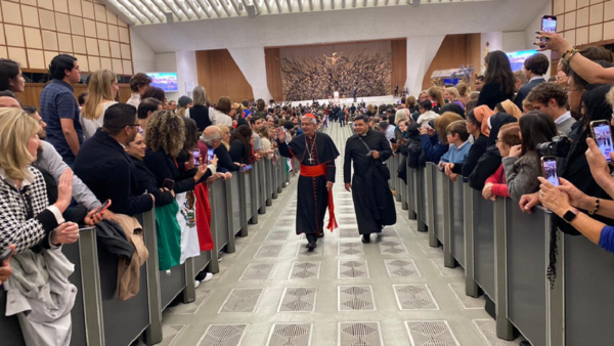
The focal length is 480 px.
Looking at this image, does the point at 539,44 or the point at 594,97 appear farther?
the point at 539,44

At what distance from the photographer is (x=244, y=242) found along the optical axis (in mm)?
6027

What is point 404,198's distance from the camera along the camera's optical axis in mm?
7547

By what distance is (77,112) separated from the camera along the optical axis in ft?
12.4

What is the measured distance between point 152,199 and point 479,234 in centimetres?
236

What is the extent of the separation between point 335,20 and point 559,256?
23.6 meters

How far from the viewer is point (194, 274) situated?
4.18 metres

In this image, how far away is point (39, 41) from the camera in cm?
1872

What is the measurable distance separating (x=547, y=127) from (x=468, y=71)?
1791 cm

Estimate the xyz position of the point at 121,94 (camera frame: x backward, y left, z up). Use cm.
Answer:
(-2392, 925, 390)

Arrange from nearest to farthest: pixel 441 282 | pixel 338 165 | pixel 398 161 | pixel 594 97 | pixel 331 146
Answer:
pixel 594 97
pixel 441 282
pixel 331 146
pixel 398 161
pixel 338 165

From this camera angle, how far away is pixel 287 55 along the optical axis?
3506 centimetres

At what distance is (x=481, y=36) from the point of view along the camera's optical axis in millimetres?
28703

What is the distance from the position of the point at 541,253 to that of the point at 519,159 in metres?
0.52

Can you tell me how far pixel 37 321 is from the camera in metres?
2.01

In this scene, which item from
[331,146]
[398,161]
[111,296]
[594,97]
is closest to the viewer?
[594,97]

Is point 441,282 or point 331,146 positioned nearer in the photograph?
point 441,282

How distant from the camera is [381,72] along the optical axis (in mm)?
34281

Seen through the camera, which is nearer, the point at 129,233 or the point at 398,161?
the point at 129,233

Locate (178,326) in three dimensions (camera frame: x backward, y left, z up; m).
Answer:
(-3.55, 0.95, -1.13)

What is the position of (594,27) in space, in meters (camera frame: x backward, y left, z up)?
(-18.52, -11.07, 5.62)

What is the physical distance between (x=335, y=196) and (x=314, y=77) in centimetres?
2658

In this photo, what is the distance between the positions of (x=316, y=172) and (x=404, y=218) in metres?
1.87
